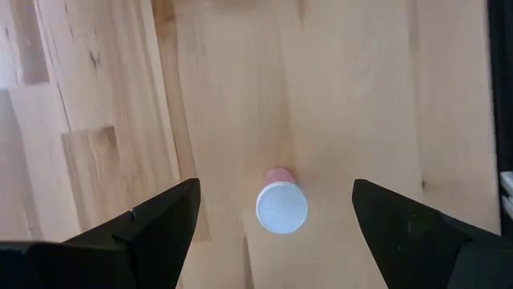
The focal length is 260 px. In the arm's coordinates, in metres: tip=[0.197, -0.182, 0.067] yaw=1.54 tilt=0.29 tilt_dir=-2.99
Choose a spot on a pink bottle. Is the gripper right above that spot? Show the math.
Pink bottle: pixel (280, 200)
Going straight down, the gripper lands at: (278, 166)
Offset right in the picture ≈ 0.000 m
Offset up in the picture ≈ -0.009 m
Picture right, in the arm's axes = (cos(yaw), sin(yaw)) = (cos(1.54), sin(1.54)) = (0.031, 1.000)
Picture up, in the arm's axes = (-sin(yaw), cos(yaw)) = (-1.000, 0.031)
Move = offset right * picture right + offset up * picture up = 0.000 * (0.031, 1.000) + (-0.009) * (-1.000, 0.031) = (0.009, 0.000) m
New position = tip + move = (0.197, -0.182) + (0.009, 0.000) = (0.206, -0.182) m
Length of the move = sqrt(0.009^2 + 0.000^2) = 0.009 m
Lined up (within 0.02 m)? 0.009 < 0.02, so yes
